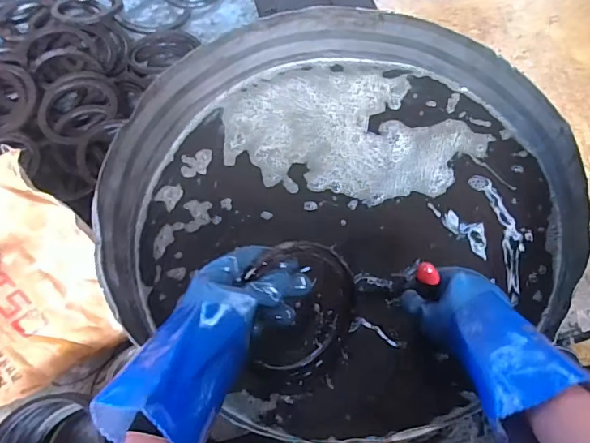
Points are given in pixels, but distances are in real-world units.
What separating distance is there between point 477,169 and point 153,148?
16.93 inches

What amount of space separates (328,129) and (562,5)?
0.874m

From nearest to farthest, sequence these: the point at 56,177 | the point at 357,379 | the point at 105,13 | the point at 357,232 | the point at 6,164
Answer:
the point at 357,379, the point at 357,232, the point at 6,164, the point at 56,177, the point at 105,13

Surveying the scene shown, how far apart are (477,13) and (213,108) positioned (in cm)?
76.9

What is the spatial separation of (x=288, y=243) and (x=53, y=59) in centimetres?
74.2

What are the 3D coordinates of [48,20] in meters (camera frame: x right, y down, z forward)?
(-0.488, -0.403, 1.040)

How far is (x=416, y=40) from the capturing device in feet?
2.145

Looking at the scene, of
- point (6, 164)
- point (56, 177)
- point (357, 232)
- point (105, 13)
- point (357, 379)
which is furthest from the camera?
point (105, 13)

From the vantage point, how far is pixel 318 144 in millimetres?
653

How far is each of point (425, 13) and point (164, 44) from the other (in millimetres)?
602

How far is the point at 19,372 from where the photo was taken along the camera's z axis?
750 millimetres

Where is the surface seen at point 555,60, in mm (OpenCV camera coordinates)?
(604, -372, 1019)

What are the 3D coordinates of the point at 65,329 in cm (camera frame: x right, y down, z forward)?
(-35.1, 17.0, 77.7)

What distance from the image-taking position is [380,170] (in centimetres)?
63.3

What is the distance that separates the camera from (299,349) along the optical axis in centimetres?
53.9

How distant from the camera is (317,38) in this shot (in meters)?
0.682

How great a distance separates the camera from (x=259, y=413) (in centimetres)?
51.5

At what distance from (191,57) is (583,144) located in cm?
81.1

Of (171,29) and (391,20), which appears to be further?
(171,29)

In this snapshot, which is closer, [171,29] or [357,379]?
[357,379]

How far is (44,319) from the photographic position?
0.763 m

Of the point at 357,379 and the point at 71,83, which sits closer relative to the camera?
the point at 357,379

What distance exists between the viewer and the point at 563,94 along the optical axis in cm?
97.9
